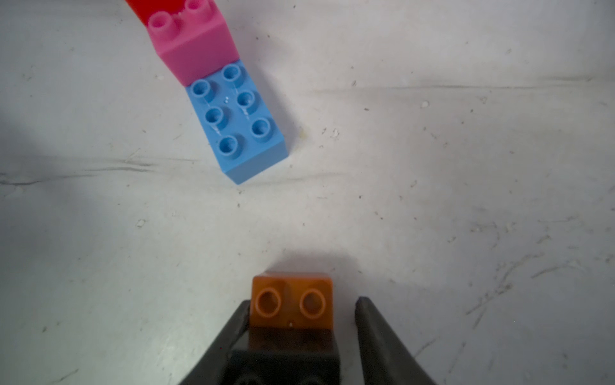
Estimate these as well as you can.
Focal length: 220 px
Find the gripper displacement, left-right and up-down in the camera view, that aligns it with the orange-brown brick near x=292, y=300. -> Left by 0.5 cm, up by 1.7 cm.
At what distance from the camera does the black brick near x=285, y=363 appear? -> 6.3 cm.
Can you tell how far the orange-brown brick near x=292, y=300 is from the camera? -> 8.1 cm.
